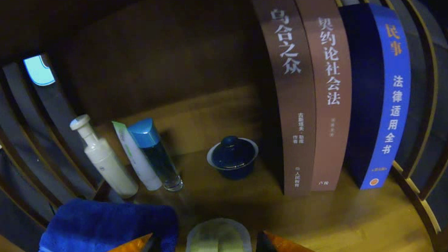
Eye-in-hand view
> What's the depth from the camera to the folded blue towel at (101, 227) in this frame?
Roughly 17.3 centimeters from the viewpoint.
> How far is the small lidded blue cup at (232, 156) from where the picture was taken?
About 27.8 centimeters from the camera.
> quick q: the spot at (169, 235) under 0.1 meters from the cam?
No.
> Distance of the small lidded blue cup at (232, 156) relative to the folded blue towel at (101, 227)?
Somewhere around 20.8 centimeters.
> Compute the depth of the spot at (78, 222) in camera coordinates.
The spot at (78, 222) sits about 17.7 centimeters away.
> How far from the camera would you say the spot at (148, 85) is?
Its depth is about 33.5 centimeters.
